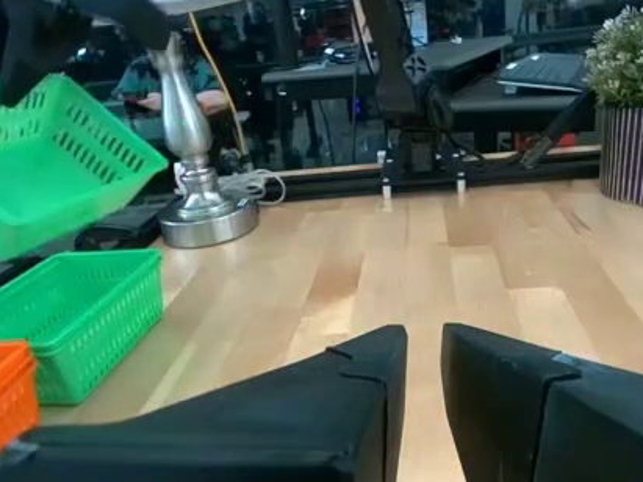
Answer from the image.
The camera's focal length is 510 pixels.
Which one is closer to the lens, the surface at (401, 36) or the surface at (8, 418), in this image? Answer: The surface at (8, 418)
How far from the camera would you say the surface at (318, 316) is? Answer: 47.3 cm
If I drew a straight line from the surface at (401, 36) to the surface at (459, 151), how long would it be? Answer: 18.2 cm
